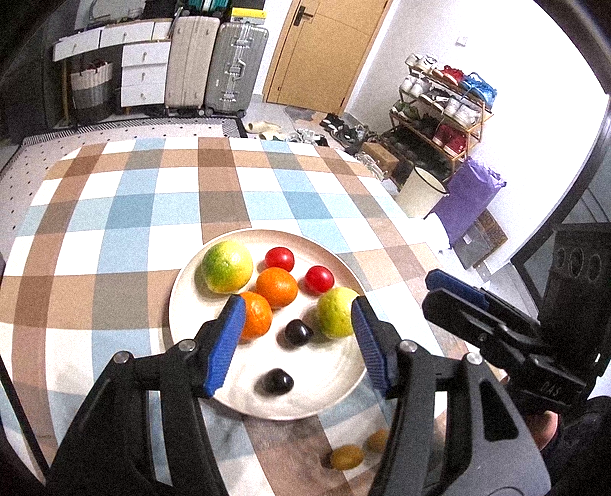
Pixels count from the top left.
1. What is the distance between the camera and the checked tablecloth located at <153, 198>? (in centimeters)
approximately 27.3 cm
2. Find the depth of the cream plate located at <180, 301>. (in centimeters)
approximately 18.3 cm
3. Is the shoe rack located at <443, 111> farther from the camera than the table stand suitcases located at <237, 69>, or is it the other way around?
the table stand suitcases
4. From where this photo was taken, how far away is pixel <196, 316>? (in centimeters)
approximately 19.3 cm
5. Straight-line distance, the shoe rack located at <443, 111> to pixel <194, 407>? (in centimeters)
approximately 161.9 cm
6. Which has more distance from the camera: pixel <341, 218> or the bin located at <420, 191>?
the bin located at <420, 191>
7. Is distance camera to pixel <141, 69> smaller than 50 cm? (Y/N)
N
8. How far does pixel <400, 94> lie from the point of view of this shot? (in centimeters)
approximately 143.5 cm
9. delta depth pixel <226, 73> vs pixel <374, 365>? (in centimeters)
approximately 118.5 cm
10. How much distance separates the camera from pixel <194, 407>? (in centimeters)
approximately 4.9 cm
